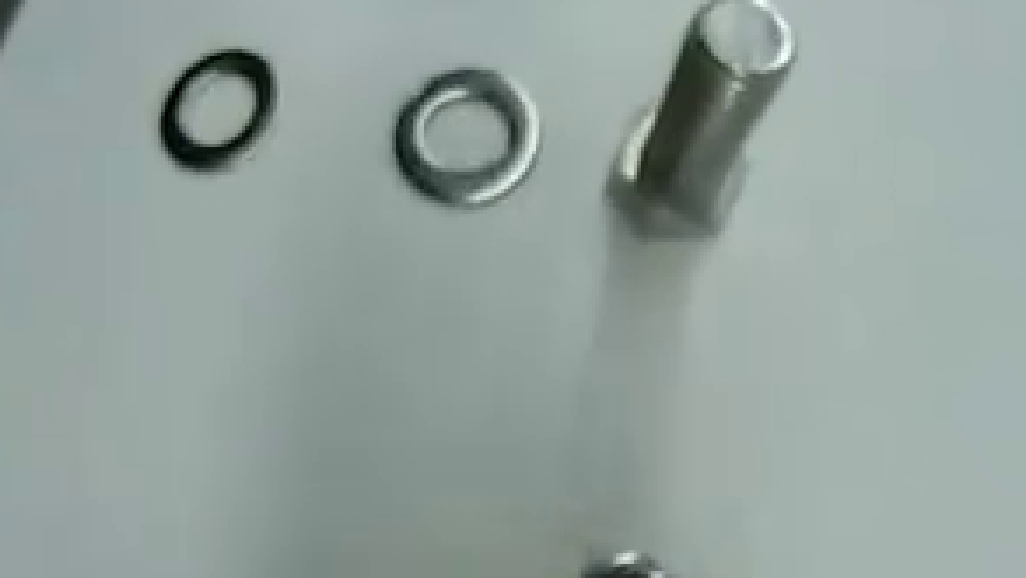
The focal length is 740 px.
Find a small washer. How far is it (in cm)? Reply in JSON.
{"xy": [463, 187], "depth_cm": 16.9}
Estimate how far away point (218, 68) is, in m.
0.170
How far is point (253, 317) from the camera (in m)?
0.157
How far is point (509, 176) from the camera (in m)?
0.172
